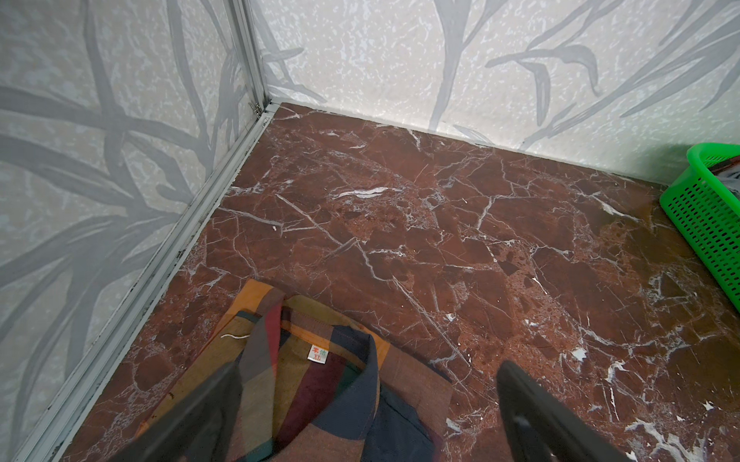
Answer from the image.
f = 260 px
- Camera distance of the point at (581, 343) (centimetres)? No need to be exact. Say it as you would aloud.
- thirty-five centimetres
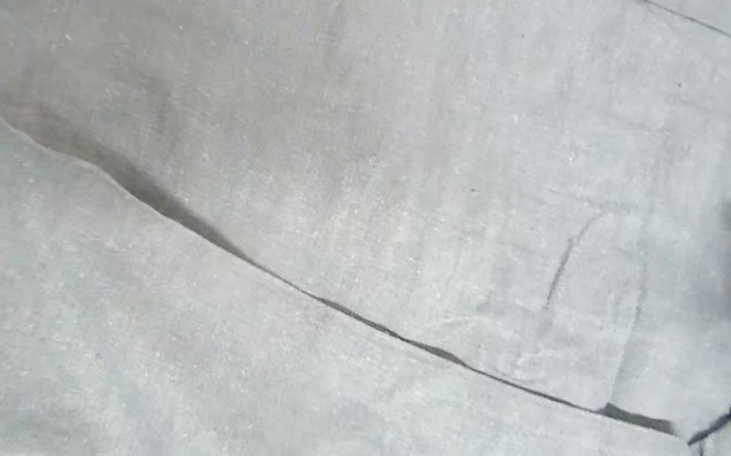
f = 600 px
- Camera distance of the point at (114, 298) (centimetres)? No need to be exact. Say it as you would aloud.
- nineteen centimetres
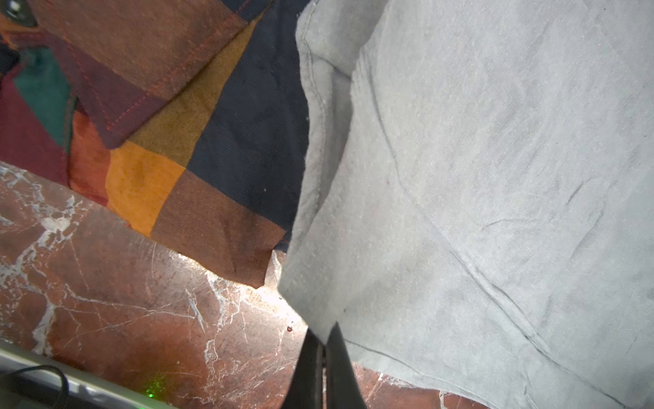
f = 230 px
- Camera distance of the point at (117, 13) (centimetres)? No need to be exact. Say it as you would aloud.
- nine centimetres
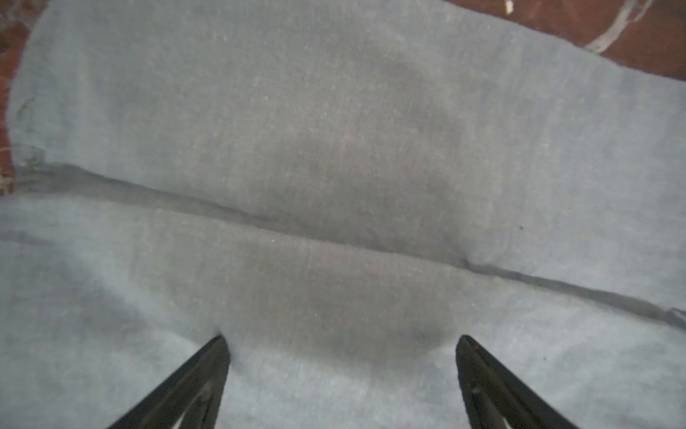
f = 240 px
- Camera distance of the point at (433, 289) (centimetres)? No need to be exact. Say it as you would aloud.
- eleven centimetres
